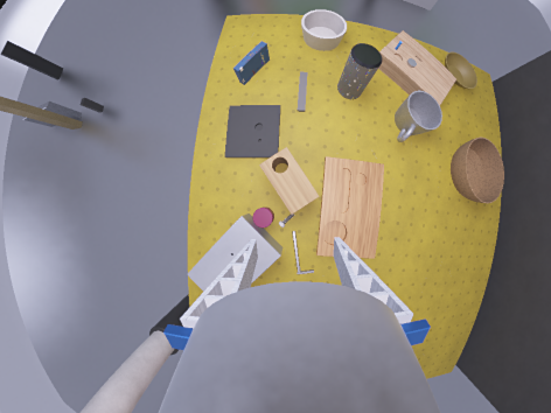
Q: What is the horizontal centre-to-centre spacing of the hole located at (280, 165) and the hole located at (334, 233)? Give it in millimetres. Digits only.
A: 156
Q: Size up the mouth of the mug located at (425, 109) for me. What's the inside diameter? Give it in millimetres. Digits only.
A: 75
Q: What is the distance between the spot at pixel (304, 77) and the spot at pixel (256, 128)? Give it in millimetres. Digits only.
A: 148
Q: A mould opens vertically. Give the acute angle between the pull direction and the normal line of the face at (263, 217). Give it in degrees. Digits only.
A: 1
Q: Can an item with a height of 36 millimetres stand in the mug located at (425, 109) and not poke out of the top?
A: yes
